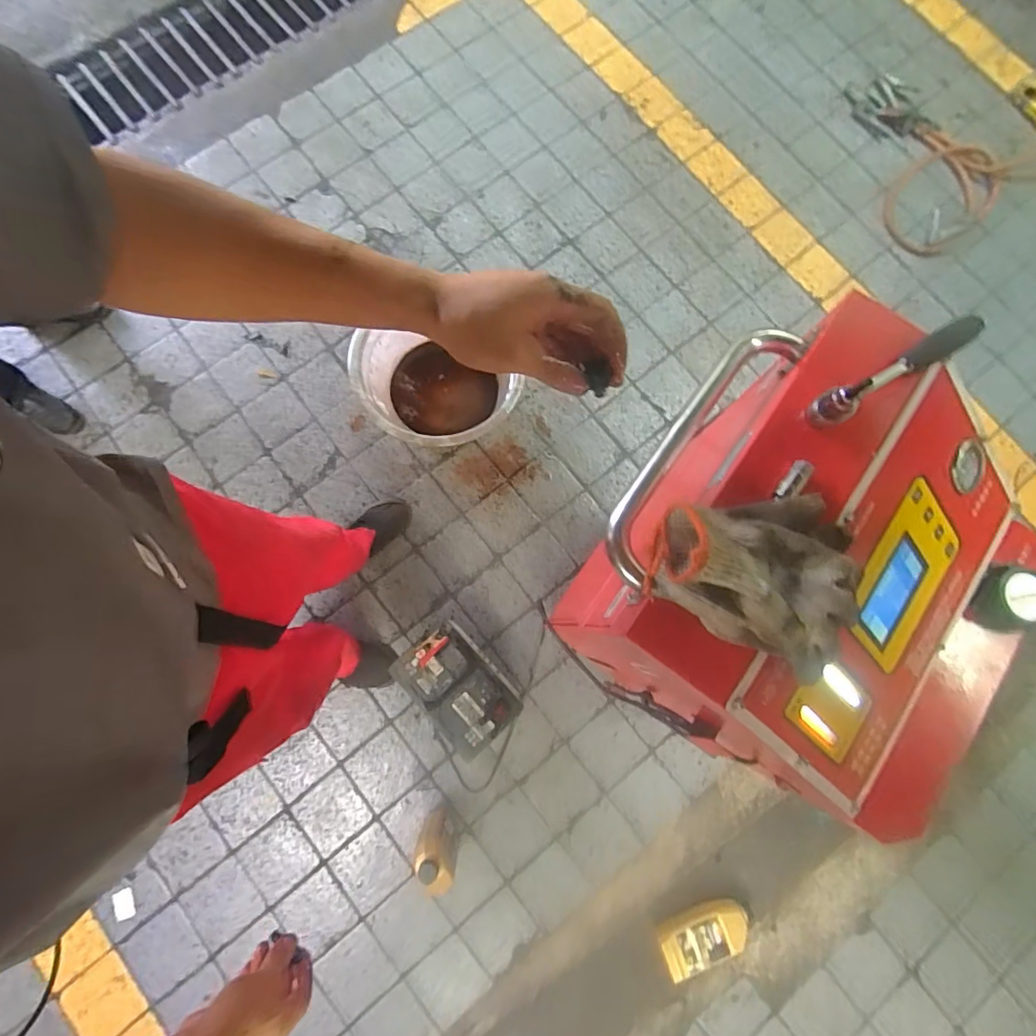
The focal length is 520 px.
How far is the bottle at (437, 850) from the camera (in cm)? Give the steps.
Opposite edges: (438, 806), (438, 896)
Physical size across the view: about 19.8 cm
Size in the image = 896 - 806 = 90 px
Distance = focal length * physical size / size in the image = 520 * 19.8 / 90 = 114.4 cm
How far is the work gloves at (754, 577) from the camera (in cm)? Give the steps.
Opposite edges: (649, 581), (860, 581)
Physical size across the view: about 16.7 cm
Size in the image = 860 - 649 = 211 px
Distance = focal length * physical size / size in the image = 520 * 16.7 / 211 = 41.2 cm
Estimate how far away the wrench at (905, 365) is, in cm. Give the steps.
Opposite edges: (810, 420), (984, 321)
Physical size across the view: about 18.0 cm
Size in the image = sqrt((984 - 810)^2 + (420 - 321)^2) = 200 px
Distance = focal length * physical size / size in the image = 520 * 18.0 / 200 = 46.8 cm
